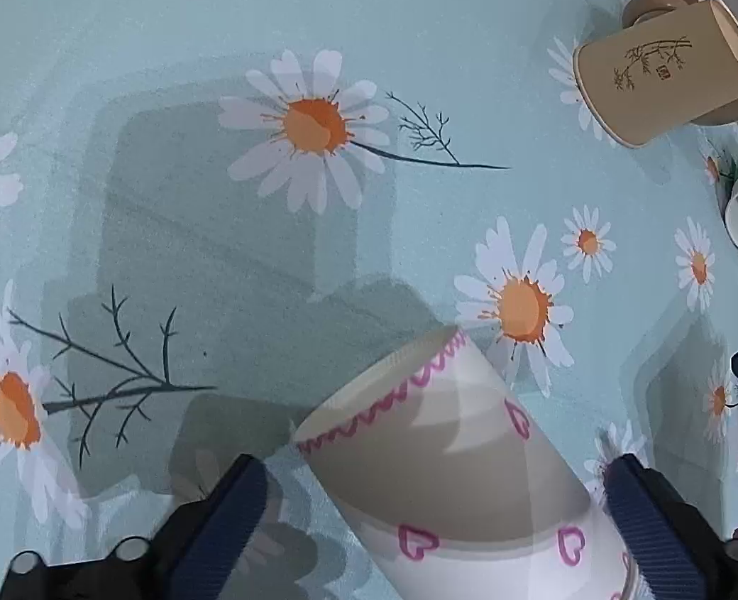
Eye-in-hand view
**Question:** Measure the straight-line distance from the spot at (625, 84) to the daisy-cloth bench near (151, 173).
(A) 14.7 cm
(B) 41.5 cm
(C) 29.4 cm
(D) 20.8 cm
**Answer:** (D)

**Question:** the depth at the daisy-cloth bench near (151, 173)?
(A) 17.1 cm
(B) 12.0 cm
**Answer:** (B)

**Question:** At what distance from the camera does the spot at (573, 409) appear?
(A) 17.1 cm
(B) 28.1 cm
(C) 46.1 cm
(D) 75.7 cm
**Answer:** (A)

